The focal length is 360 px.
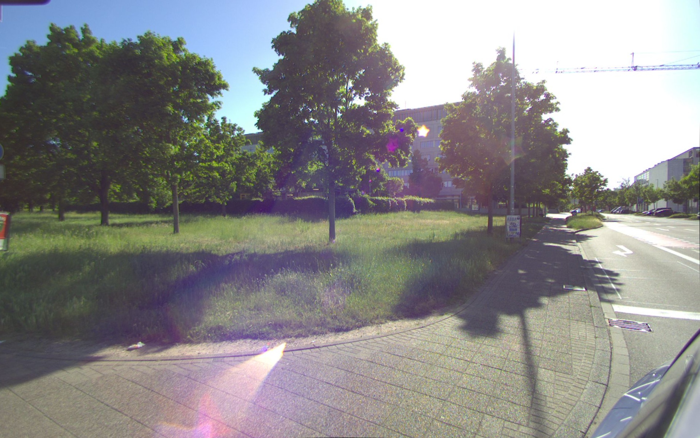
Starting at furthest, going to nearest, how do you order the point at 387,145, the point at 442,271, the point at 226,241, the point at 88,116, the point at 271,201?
1. the point at 271,201
2. the point at 88,116
3. the point at 226,241
4. the point at 387,145
5. the point at 442,271

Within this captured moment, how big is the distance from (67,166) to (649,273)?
27372 mm

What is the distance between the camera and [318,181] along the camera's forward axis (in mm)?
13800

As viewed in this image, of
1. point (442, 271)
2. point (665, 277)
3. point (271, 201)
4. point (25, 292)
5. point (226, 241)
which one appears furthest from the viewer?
point (271, 201)

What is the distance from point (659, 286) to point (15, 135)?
3247cm

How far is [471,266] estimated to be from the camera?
7.84 metres

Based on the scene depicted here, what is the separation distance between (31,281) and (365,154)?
12611 mm

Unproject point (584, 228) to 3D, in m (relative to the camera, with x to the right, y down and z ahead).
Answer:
(18.52, 1.01, 28.02)

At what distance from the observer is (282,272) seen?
23.3 ft

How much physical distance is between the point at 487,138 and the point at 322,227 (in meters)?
11.1

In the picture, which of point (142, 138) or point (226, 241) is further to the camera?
point (142, 138)

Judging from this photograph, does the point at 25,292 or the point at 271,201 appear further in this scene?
the point at 271,201

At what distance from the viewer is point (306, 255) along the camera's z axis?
10006 millimetres

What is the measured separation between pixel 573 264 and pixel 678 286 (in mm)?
2344

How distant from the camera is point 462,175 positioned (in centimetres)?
2089

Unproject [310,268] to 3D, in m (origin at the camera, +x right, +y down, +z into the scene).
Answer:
(-0.71, 1.07, 7.47)

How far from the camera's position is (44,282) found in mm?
6012

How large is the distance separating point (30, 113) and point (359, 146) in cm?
2079

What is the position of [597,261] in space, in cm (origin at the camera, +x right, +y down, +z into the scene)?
(766, 137, 1101)

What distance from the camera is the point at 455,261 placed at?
26.0ft

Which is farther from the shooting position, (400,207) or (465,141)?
(400,207)

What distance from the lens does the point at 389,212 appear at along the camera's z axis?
42.4 meters

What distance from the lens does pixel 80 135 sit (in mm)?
23737
